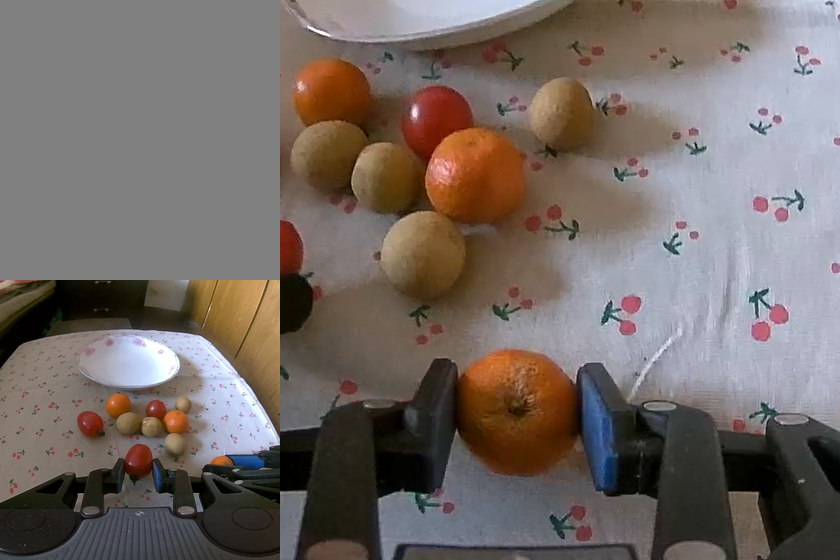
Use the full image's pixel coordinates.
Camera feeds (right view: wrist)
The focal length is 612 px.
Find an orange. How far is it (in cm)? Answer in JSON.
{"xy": [519, 412], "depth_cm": 13.0}
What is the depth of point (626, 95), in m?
0.239
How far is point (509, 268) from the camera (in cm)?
21.0
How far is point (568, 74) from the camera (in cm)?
25.1
